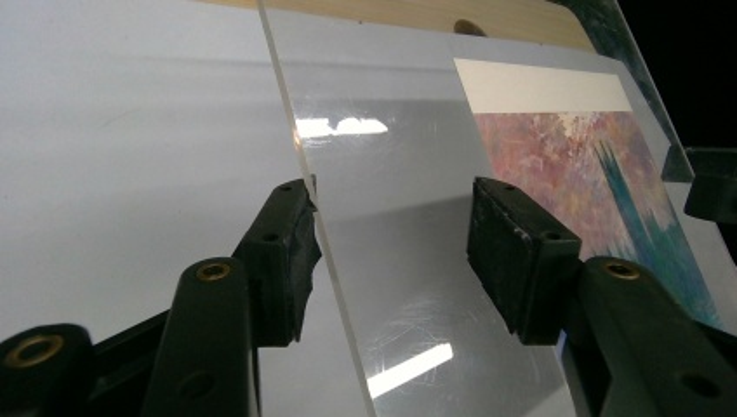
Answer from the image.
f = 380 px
Measured from the camera, the closer of the sheet near [391, 157] and pixel [148, 200] is pixel [148, 200].
From where the picture was taken, pixel [209, 79] is about 7.1 inches away.
Pixel [232, 287] has a depth from the camera of 2.7 inches.
The z-distance from the camera to pixel [353, 240] is 7.4 inches.
